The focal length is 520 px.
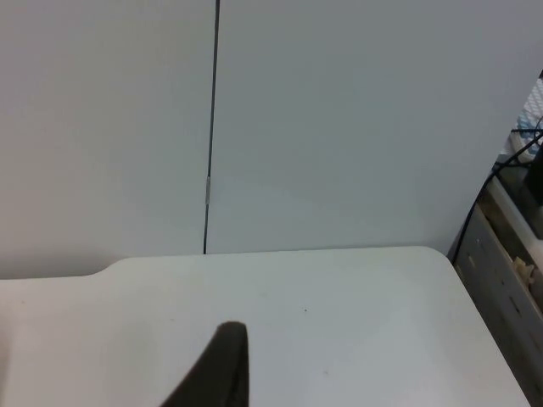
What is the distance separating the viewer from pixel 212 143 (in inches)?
24.87

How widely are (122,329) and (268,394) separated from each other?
7.83 inches

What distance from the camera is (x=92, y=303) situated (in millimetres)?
675

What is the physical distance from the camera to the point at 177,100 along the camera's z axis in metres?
0.581

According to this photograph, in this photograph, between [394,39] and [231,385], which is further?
[394,39]

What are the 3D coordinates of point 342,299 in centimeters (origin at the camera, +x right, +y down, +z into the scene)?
(10.2, 11.6, 73.3)

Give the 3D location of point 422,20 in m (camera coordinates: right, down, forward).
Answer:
(0.167, -0.217, 0.571)

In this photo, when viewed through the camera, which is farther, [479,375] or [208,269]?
[208,269]

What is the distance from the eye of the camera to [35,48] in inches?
20.26

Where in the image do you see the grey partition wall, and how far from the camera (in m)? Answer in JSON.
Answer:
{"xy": [339, 127], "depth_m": 0.651}

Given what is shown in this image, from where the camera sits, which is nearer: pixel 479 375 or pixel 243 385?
pixel 243 385

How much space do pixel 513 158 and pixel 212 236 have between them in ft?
2.001

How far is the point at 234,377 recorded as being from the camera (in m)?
0.089

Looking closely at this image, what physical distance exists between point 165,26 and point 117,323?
0.362 metres

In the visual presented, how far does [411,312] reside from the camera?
731 millimetres

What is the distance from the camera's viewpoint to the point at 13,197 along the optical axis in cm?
63.2

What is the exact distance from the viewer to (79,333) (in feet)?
2.089

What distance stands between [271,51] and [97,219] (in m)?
0.314
